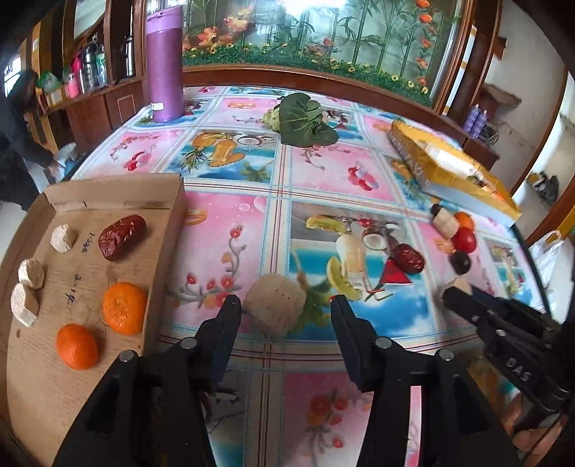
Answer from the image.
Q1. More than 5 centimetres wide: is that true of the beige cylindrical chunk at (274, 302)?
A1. no

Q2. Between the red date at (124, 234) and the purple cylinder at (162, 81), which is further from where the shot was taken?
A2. the purple cylinder

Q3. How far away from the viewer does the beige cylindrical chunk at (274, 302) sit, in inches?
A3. 4.9 inches

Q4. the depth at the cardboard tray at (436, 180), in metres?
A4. 0.236 metres

